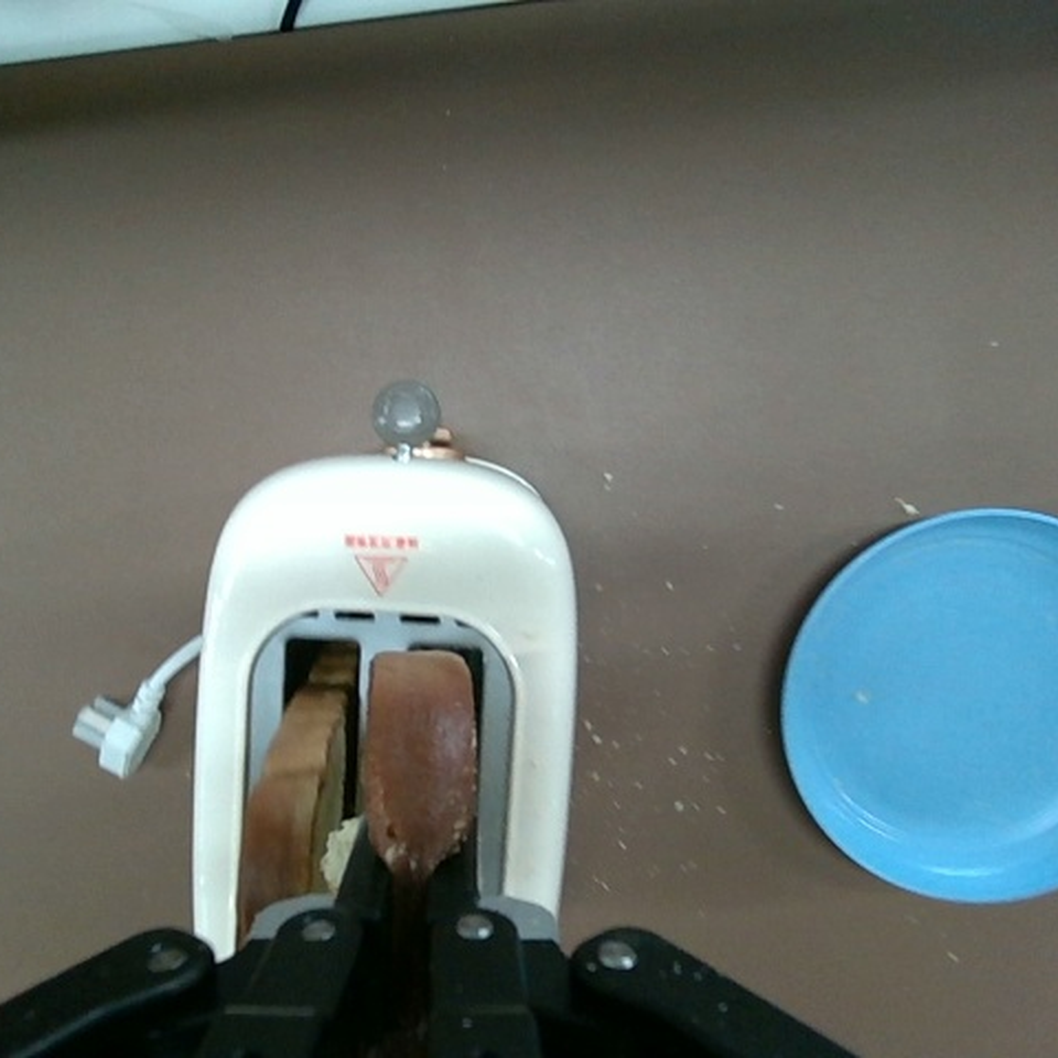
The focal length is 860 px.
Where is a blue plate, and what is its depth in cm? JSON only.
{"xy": [981, 706], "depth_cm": 43.5}
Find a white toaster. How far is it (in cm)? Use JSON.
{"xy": [386, 578], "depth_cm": 28.0}
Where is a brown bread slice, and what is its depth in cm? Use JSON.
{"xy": [422, 750], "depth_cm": 14.6}
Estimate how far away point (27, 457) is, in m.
0.44
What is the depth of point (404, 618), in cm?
28.5
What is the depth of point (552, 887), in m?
0.29
